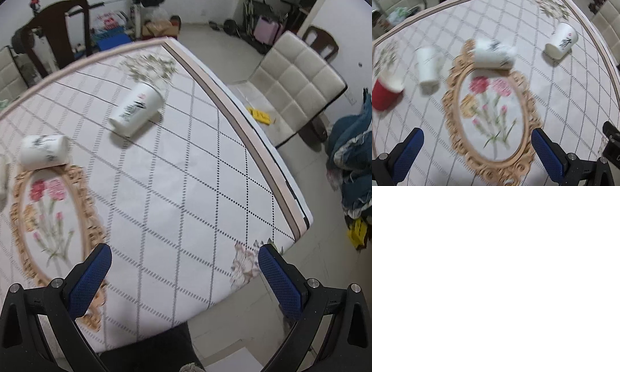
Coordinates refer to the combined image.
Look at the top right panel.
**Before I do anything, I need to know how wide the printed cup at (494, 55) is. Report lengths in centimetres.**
6.7cm

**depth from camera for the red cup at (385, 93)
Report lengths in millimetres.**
291mm

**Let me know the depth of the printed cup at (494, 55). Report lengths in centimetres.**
27.0cm

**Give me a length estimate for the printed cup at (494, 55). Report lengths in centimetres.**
9.5cm

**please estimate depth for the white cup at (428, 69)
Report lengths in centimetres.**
29.4cm

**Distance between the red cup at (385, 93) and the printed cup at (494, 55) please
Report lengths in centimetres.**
29.6cm

